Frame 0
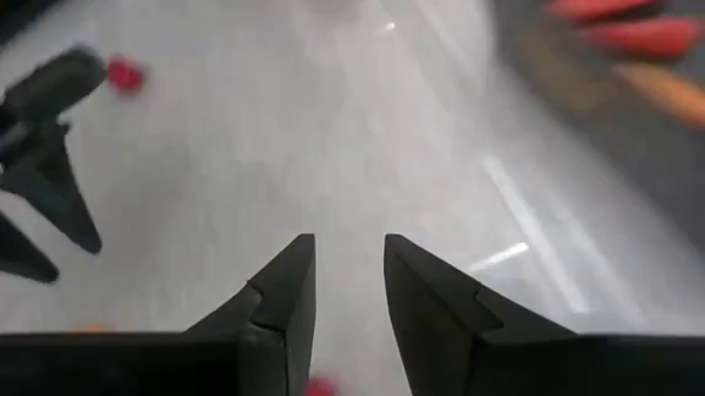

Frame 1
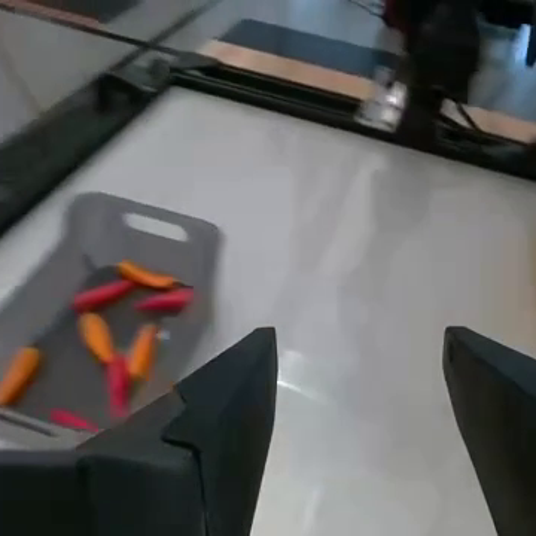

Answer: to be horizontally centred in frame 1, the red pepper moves right.
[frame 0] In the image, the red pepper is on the right.
